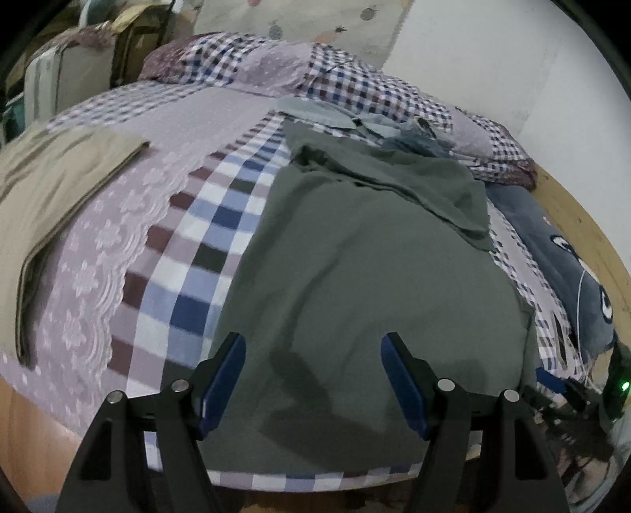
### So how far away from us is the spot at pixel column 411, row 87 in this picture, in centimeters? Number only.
77.4

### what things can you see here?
a bed with a checked cover, a dark green garment, some beige fabric, a dark blue-grey item with cartoon eyes, a white cable and a black gripper with blue pads.

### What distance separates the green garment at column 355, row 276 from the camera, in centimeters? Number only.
20.4

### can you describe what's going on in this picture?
a black two-fingered gripper with blue pads is held over a bed where a dark green garment is spread out on a checked and lace-patterned cover.

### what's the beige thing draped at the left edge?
a folded piece of fabric or clothing

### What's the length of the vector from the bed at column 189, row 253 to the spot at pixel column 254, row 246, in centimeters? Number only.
5.1

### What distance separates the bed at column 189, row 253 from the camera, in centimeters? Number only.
16.8

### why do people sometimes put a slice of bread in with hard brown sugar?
the sugar takes up moisture from the bread and softens again.

